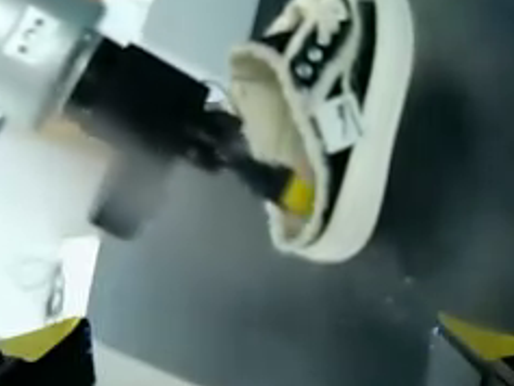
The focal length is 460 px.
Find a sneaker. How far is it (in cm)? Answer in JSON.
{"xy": [317, 89], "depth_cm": 31.2}
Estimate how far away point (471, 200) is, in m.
0.267
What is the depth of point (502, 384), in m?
0.069
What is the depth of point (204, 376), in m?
0.423
